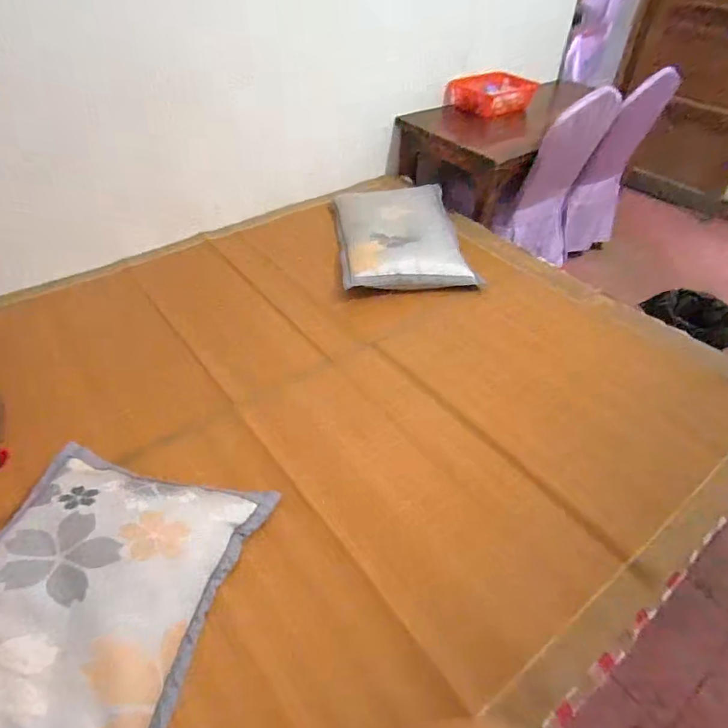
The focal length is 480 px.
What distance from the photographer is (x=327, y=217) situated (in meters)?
1.908

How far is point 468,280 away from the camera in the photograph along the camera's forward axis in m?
1.618

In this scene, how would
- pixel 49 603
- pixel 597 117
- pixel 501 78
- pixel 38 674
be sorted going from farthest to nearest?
pixel 501 78
pixel 597 117
pixel 49 603
pixel 38 674

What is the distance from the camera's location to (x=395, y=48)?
2.132m

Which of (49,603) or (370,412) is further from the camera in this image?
(370,412)

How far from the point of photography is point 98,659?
2.495 feet

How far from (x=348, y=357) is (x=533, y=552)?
2.400ft

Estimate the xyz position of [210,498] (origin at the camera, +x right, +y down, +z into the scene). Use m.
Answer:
(-0.314, 0.275, 0.984)

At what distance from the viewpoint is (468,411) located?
1.294m

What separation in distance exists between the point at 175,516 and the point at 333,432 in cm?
47.1

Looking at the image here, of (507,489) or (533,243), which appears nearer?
(507,489)

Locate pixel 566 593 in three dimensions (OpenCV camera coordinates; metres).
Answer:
(0.417, 0.471, 0.989)

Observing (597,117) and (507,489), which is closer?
(507,489)

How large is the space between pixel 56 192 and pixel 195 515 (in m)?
1.311

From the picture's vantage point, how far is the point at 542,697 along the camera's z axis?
818mm

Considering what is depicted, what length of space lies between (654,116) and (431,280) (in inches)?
56.75

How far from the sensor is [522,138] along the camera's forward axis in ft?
7.277

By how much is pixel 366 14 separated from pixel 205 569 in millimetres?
2243

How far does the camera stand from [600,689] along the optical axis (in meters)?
0.844

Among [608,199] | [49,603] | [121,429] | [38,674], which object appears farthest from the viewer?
[608,199]

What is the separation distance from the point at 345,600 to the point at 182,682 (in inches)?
12.30

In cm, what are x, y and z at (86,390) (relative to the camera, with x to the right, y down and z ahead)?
(-73.5, 6.9, 127.4)

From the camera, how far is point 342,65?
7.303 ft
